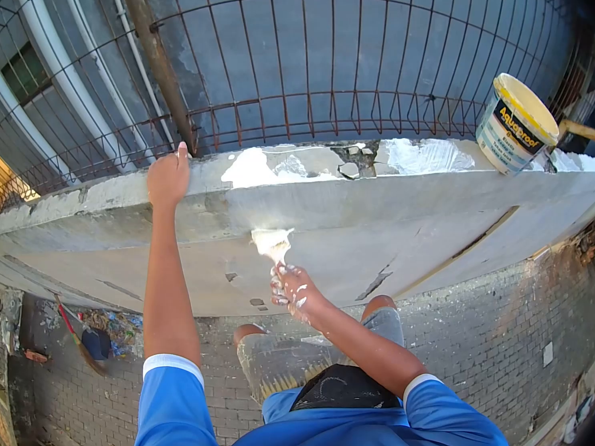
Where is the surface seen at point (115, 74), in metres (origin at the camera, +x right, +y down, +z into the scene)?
(-0.842, -0.724, 0.777)

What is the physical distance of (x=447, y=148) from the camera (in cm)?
46.9

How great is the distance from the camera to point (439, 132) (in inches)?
30.54

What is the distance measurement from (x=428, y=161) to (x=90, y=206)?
29.93 inches

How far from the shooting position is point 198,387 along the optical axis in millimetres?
226

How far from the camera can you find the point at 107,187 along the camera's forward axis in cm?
44.5

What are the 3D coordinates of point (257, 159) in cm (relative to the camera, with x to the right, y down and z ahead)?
(-7.8, -12.4, 47.0)

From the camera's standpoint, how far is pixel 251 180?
47.0 cm

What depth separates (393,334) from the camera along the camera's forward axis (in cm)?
59.1

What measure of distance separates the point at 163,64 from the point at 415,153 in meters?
0.690

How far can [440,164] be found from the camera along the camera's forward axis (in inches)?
17.87

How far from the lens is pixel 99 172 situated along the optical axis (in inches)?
28.68

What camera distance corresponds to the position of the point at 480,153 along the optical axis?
0.469 meters

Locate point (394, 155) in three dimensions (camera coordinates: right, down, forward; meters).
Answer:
(0.201, -0.136, 0.465)
